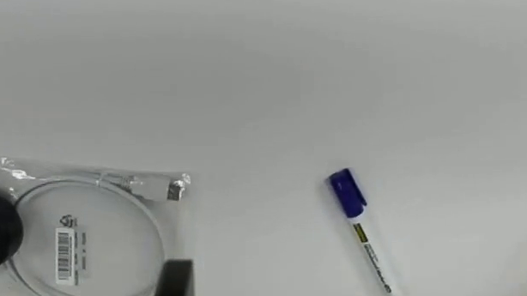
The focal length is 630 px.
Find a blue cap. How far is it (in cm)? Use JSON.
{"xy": [342, 184], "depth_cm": 51.0}
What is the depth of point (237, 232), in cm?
53.3
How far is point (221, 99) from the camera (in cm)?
48.8
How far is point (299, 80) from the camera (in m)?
0.486
